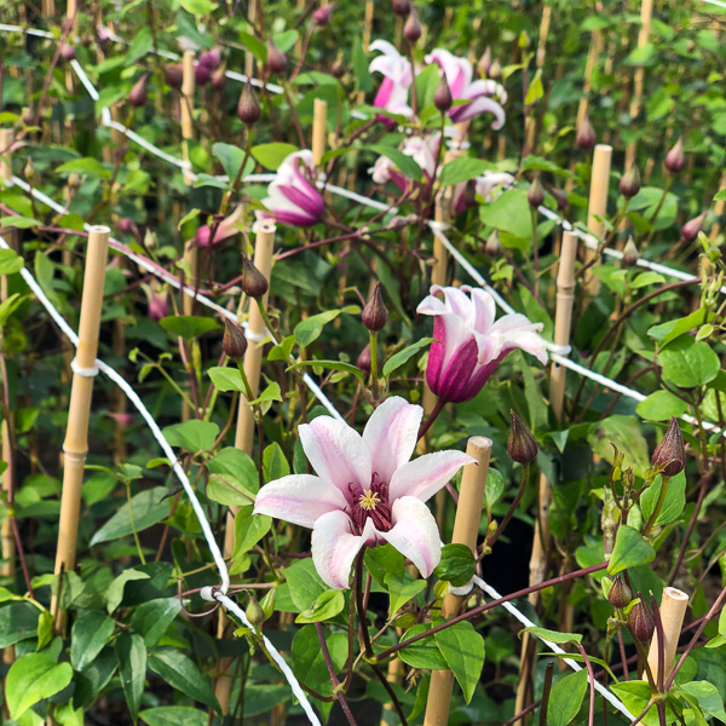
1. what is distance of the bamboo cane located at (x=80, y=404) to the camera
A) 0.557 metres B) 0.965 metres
A) 0.557 metres
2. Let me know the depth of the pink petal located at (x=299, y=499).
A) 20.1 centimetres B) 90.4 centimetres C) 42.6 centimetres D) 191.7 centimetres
C) 42.6 centimetres
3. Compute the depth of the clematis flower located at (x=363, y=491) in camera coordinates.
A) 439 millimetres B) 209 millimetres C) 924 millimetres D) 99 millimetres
A) 439 millimetres
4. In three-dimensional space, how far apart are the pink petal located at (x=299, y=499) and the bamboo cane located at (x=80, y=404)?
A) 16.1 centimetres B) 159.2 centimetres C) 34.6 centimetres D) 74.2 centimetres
A) 16.1 centimetres
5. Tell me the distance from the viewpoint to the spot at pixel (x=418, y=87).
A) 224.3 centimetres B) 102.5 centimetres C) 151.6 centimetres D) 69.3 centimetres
D) 69.3 centimetres
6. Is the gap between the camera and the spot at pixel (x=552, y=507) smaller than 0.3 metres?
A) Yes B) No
B) No
